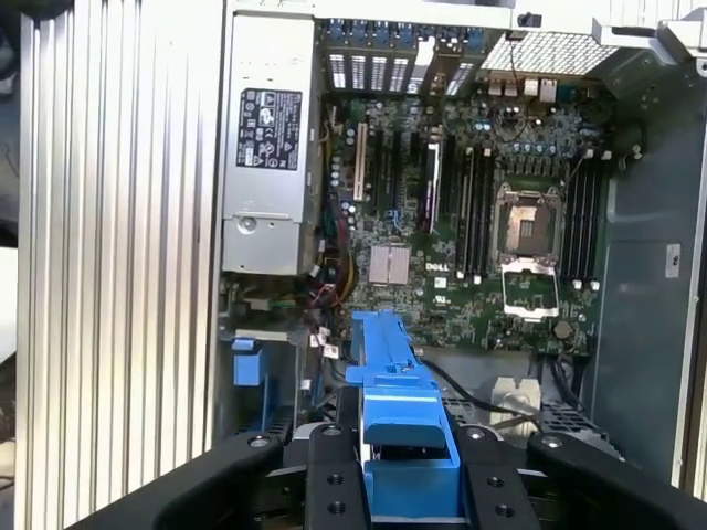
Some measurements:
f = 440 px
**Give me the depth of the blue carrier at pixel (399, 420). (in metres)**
0.106 m.

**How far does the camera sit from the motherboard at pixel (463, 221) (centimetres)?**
50.5 cm.

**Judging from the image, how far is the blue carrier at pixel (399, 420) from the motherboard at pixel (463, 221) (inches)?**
16.8 in.

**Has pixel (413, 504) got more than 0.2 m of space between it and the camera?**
No.

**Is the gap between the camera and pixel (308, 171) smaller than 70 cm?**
Yes.

